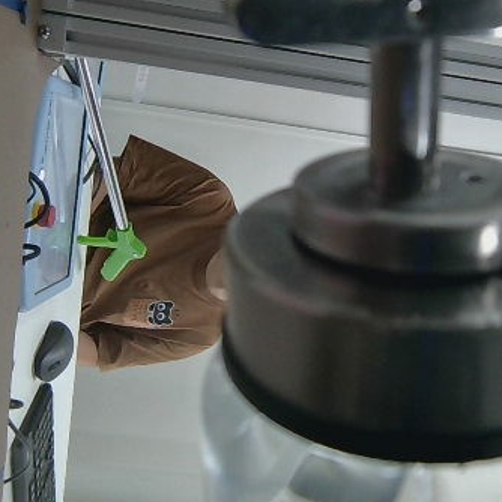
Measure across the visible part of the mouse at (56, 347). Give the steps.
Real size ≈ 8.8 cm
Edges: (41, 379), (67, 327)
Apparent size = √((67 − 41)² + (379 − 327)²) = 58 px
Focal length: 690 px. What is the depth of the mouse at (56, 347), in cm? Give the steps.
Distance = focal length × real size / apparent size = 690 × 8.8 / 58 = 104.7 cm
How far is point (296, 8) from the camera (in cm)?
16.7
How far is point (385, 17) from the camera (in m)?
0.180
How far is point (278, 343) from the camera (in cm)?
21.2
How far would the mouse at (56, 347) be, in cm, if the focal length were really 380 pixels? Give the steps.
Distance = focal length × real size / apparent size = 380 × 8.8 / 58 = 57.7 cm
